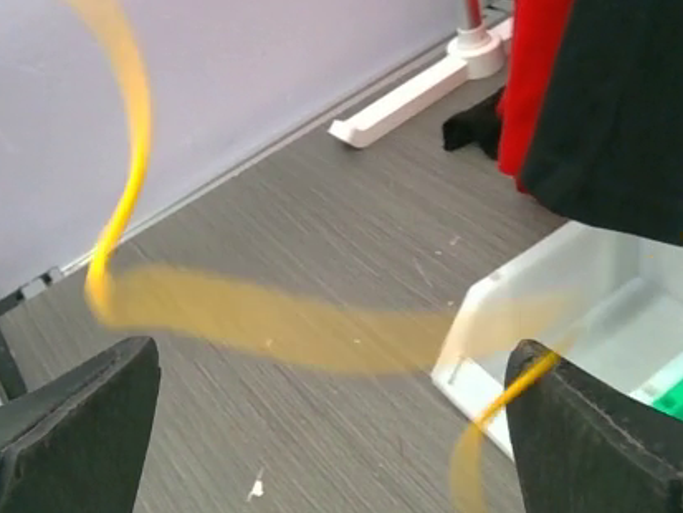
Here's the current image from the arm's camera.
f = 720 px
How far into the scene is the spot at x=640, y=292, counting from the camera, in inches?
19.1
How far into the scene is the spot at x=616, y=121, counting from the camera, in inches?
11.9
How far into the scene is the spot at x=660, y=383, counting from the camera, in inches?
13.5
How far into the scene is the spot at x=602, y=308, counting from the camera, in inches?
19.0
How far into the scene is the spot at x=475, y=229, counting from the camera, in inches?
22.6
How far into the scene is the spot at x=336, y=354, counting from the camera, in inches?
20.2
